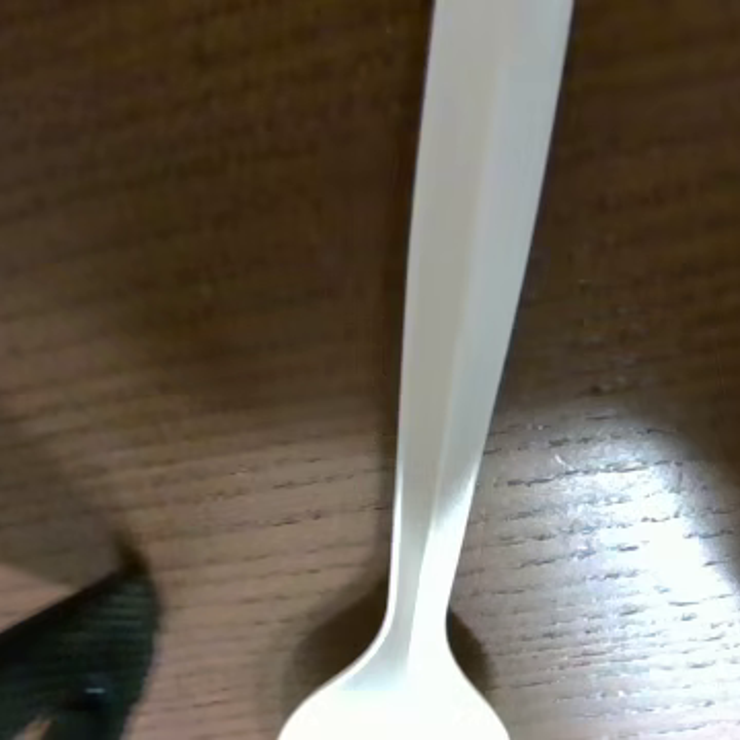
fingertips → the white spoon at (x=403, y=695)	15 millimetres
